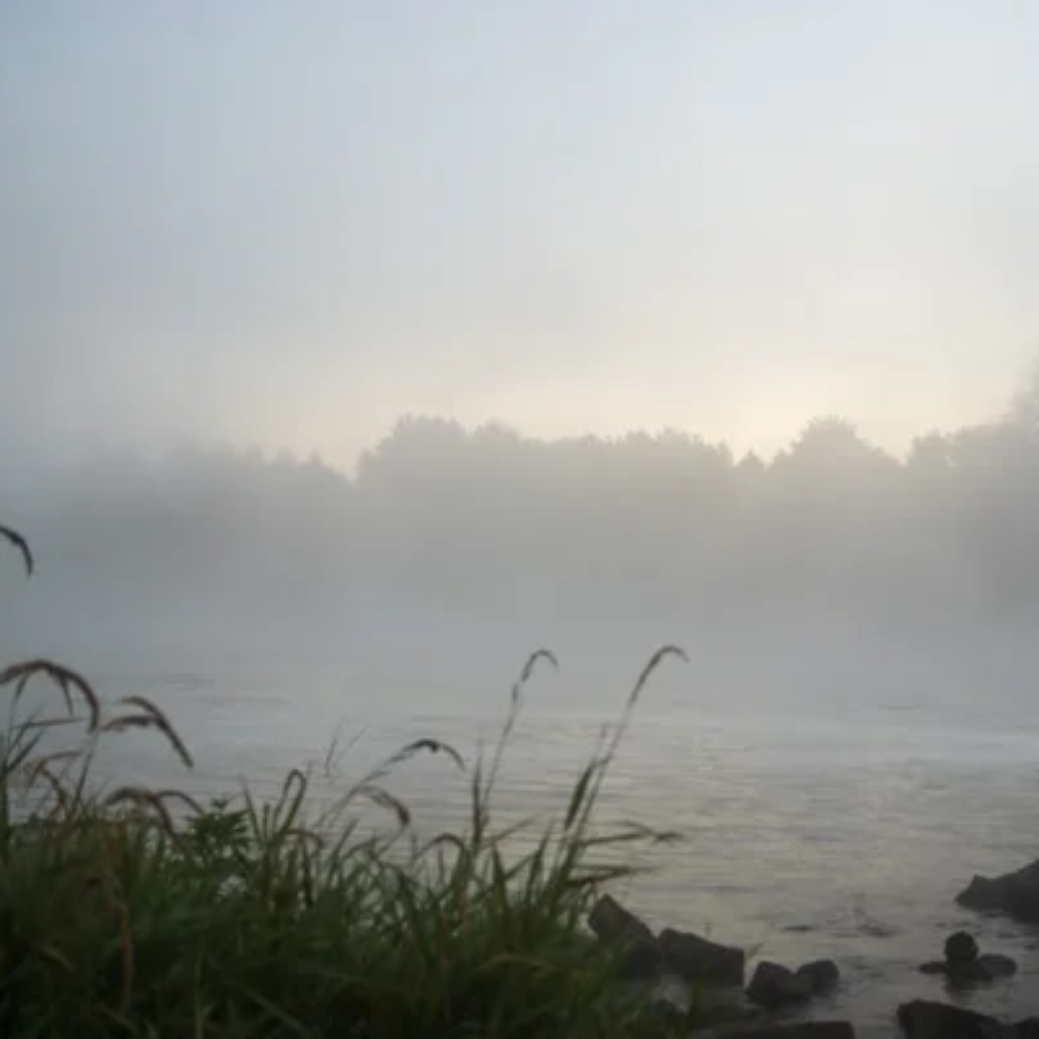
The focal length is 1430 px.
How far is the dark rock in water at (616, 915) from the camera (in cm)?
700.0
